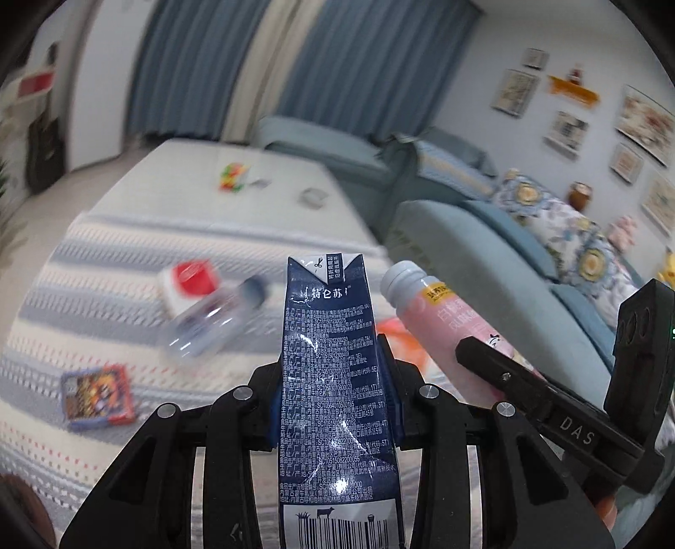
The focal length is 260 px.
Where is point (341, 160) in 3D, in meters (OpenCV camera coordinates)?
(0.020, -0.600, 1.218)

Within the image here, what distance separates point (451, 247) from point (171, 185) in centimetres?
101.5

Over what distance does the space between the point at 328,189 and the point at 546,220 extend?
1.178 meters

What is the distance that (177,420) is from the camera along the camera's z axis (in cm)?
6.0

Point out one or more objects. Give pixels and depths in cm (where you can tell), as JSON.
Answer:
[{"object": "clear bottle", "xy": [211, 325]}, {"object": "desk", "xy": [105, 270]}, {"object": "dark blue milk carton", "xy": [333, 358], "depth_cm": 9.3}]

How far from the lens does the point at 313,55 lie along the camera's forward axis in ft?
5.036

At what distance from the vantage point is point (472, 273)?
0.899 meters

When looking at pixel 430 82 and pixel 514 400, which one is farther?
pixel 430 82

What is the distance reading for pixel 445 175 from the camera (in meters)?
1.204

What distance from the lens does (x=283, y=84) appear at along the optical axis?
1654 millimetres

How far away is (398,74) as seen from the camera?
1799 mm

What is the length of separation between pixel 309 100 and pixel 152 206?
6.346 ft

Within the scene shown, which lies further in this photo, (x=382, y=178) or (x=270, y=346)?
(x=382, y=178)

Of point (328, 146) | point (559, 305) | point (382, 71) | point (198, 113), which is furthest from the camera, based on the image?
point (382, 71)

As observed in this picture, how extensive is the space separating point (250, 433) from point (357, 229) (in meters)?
0.648

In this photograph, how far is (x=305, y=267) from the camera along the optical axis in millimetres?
116

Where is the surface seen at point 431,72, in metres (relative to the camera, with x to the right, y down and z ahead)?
(0.914, -2.014, 1.810)

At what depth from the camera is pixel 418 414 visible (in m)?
0.072
